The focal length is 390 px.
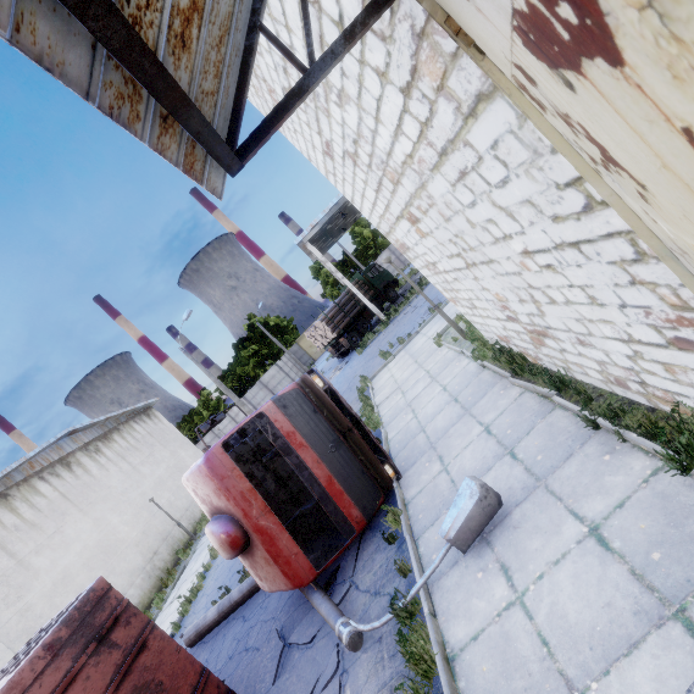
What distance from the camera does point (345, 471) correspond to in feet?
24.2

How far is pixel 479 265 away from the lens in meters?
5.20

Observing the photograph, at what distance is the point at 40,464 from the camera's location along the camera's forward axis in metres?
18.6

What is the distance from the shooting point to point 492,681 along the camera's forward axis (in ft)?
12.2

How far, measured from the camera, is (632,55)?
1.54 ft

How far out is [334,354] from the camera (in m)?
30.4

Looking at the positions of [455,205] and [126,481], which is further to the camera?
[126,481]

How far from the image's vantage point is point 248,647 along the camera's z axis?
7882 millimetres

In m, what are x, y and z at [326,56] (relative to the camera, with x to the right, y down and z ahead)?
(-0.12, -1.70, 2.22)

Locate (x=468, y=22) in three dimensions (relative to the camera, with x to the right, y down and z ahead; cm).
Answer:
(52, -139, 161)

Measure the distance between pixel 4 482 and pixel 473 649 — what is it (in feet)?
66.9

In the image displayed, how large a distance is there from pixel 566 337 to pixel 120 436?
25.9m

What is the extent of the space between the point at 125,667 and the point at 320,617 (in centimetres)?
286

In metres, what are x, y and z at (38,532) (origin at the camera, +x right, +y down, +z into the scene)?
(-12.68, 7.58, 16.26)

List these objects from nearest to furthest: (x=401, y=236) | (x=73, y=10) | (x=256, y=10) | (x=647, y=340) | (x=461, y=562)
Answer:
(x=73, y=10) < (x=256, y=10) < (x=647, y=340) < (x=461, y=562) < (x=401, y=236)

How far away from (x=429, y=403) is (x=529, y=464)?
14.8 ft

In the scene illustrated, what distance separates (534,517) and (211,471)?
495 cm

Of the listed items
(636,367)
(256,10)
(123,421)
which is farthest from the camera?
(123,421)

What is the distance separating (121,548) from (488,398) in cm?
1912

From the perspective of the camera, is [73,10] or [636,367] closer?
[73,10]

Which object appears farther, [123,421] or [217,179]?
[123,421]

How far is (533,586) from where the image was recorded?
408 centimetres

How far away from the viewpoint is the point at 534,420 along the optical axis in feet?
19.9
